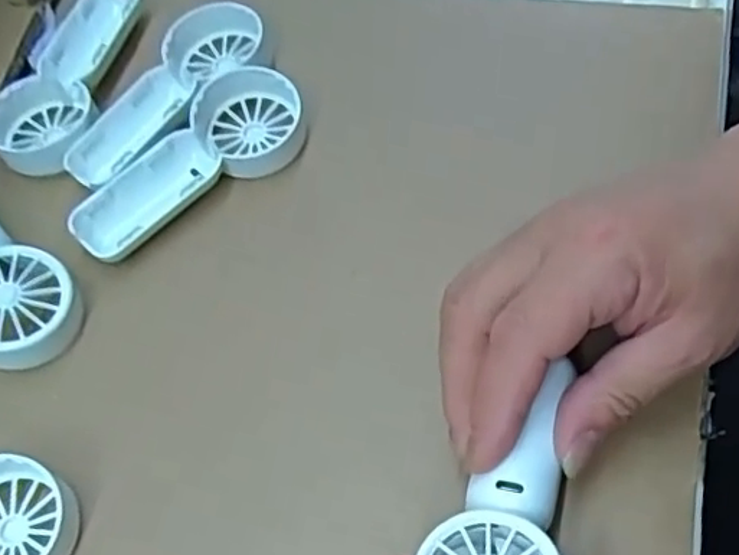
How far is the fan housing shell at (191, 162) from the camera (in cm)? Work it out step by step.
Endpoints: (67, 227), (300, 95)
Real size ~ 11.6 cm
Size in pixels = sqrt((300 - 67)**2 + (227 - 95)**2) = 268 px
Focal length ~ 800 px
Depth = focal length * real size / size in pixels = 800 * 11.6 / 268 = 34.6 cm
